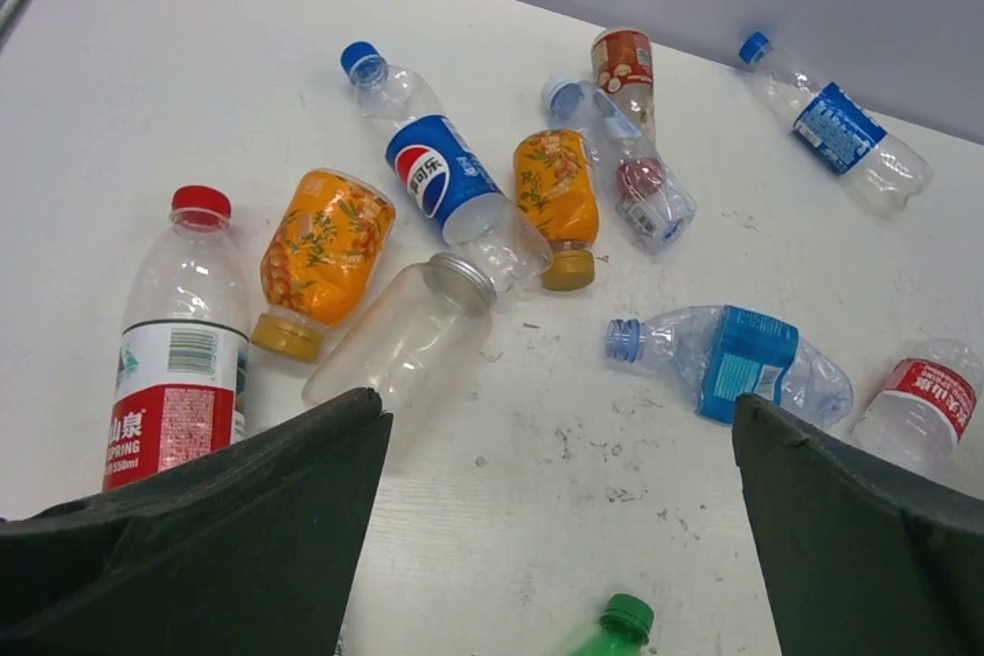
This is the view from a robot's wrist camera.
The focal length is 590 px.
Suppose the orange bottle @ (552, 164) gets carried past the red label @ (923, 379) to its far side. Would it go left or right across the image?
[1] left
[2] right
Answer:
2
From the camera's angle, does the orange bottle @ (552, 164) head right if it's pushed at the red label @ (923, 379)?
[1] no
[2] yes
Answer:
2
